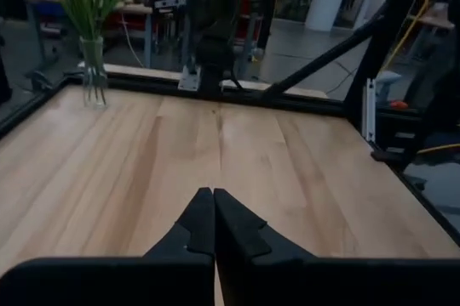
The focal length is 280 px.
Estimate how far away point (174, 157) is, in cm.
48.8
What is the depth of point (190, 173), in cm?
45.6
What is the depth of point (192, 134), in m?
0.562
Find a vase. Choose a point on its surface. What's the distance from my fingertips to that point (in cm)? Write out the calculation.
Where the fingertips would meet: pixel (217, 203), depth ≈ 11.0 cm
Vase: pixel (94, 79), depth ≈ 59.4 cm
Forward = object depth − fingertip depth = 59.4 − 11.0 = 48.4 cm
Right of the fingertips ≈ -22.1 cm
Down from the fingertips ≈ -18.4 cm
Total distance = √(forward² + right² + down²) = √(48.4² + (-22.1)² + (-18.4)²) = 56.3 cm
